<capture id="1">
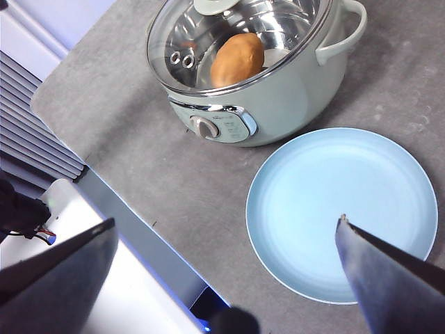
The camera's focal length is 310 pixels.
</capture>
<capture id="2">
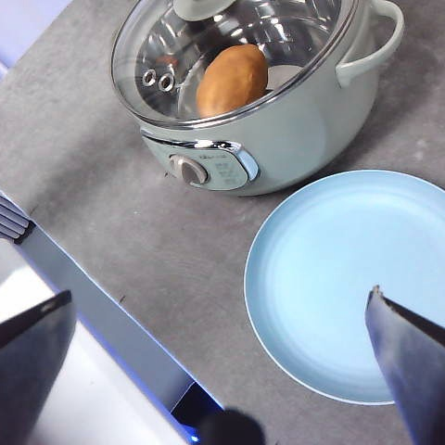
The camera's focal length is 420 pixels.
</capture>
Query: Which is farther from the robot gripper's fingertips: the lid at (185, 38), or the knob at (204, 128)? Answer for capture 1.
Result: lid
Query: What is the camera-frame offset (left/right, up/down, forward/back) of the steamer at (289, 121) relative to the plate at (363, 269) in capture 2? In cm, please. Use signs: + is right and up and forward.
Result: [-7.0, 12.3, -2.8]
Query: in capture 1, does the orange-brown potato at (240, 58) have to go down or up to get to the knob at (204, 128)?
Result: down
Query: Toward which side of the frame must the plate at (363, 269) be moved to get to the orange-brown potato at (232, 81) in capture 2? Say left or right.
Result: left
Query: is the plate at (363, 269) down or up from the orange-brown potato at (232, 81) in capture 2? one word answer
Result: down
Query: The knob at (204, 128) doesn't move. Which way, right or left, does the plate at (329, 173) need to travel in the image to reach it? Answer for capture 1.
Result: left
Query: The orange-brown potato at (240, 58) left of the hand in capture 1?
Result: nope
